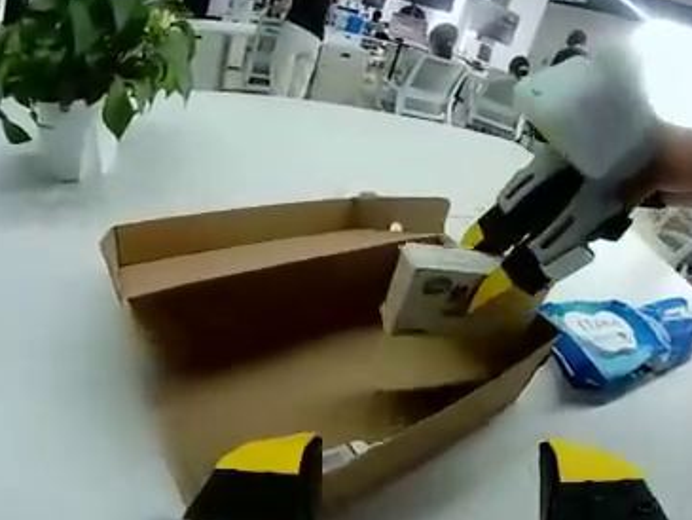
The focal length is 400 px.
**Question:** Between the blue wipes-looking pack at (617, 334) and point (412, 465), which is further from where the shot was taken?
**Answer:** blue wipes-looking pack at (617, 334)

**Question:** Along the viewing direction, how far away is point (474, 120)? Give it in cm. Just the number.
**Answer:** 308.1

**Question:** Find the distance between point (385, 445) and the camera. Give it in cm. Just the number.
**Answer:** 20.1

